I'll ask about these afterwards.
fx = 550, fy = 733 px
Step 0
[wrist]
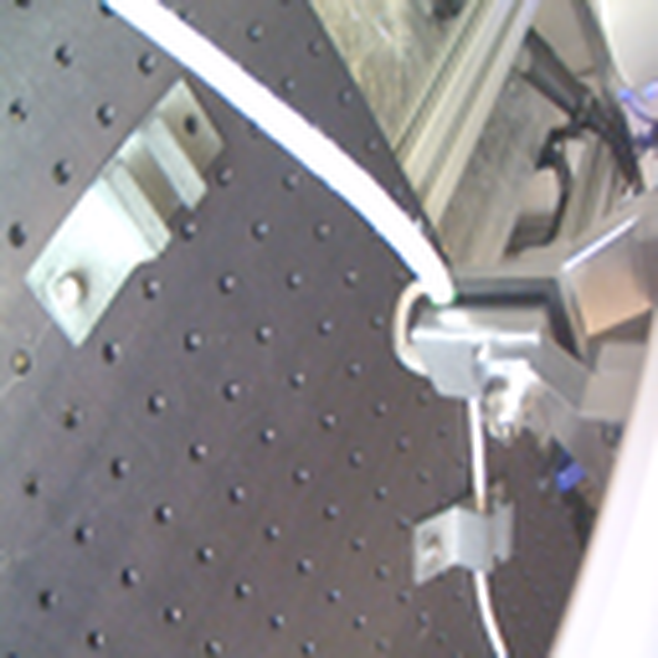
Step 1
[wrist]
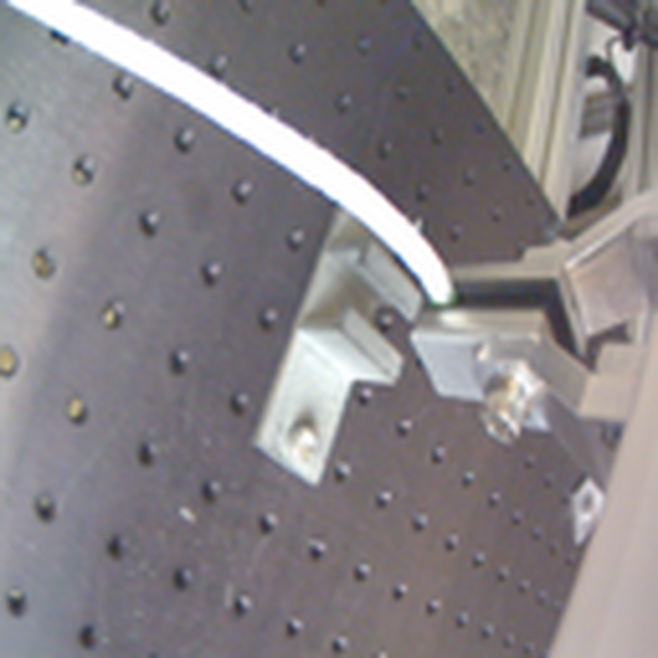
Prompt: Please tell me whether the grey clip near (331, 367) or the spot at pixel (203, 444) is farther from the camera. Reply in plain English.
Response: That's the grey clip near (331, 367).

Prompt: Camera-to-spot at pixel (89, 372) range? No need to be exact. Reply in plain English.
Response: Roughly 157 mm.

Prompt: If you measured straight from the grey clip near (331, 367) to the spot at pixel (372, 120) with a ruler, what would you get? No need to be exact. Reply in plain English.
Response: Straight line: 80 mm.

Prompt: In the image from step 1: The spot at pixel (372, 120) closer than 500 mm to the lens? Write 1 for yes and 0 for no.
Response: 1

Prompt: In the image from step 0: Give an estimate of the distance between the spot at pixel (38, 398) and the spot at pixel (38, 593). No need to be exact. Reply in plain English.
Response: Looks like 58 mm.

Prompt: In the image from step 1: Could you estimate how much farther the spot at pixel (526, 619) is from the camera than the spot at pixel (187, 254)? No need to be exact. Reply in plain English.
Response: Estimated 120 mm.

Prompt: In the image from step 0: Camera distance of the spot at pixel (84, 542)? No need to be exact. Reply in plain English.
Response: Roughly 198 mm.

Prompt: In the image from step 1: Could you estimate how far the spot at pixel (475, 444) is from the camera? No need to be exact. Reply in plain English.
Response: That's 262 mm.

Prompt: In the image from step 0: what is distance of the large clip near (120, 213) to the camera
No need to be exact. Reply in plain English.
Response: About 183 mm.

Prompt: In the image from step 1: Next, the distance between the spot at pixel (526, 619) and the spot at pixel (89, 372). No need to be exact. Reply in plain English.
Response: Approximately 265 mm.

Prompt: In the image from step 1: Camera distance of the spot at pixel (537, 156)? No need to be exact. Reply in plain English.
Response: Roughly 321 mm.

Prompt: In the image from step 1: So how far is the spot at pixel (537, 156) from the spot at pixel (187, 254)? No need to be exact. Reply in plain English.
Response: Roughly 238 mm.

